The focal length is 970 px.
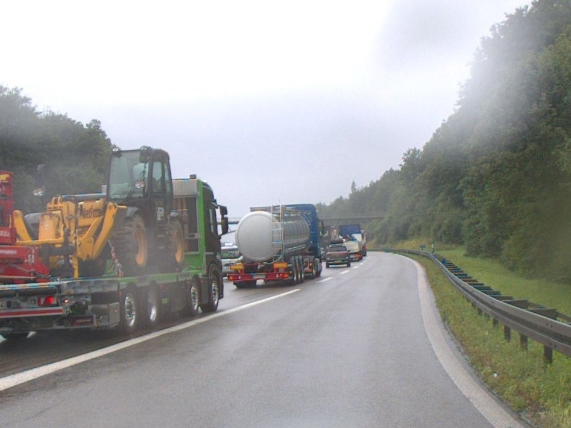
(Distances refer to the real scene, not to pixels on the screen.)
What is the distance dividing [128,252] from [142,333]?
1.75 metres

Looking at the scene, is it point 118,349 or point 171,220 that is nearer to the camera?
point 118,349

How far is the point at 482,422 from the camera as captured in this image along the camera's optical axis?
28.3ft

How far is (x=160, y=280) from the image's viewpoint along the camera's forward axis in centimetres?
1977

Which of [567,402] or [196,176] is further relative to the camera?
[196,176]

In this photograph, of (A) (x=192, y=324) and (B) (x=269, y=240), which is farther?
(B) (x=269, y=240)

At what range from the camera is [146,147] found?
20.1m

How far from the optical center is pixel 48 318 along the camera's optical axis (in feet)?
54.3

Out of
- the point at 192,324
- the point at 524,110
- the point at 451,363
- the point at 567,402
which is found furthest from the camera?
the point at 524,110

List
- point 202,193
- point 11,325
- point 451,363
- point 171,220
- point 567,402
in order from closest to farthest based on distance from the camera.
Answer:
point 567,402 < point 451,363 < point 11,325 < point 171,220 < point 202,193

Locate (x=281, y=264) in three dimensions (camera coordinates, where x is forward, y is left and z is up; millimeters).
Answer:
(39132, 169, -1961)

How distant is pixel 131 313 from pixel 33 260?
219cm

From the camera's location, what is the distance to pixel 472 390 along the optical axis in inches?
417

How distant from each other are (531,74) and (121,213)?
31376 mm

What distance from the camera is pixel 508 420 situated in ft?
28.0

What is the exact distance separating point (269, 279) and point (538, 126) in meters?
14.3

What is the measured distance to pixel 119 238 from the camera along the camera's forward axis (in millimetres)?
18465

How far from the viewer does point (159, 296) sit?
64.8 ft

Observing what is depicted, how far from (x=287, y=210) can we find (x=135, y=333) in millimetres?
23497

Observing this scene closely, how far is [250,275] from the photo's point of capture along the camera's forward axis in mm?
39242

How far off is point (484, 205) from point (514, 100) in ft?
85.7

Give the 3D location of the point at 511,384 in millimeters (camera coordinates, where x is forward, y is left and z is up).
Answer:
(10560, -2465, -1777)

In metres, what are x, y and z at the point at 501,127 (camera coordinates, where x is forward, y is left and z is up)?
(44.05, -9.71, 3.72)
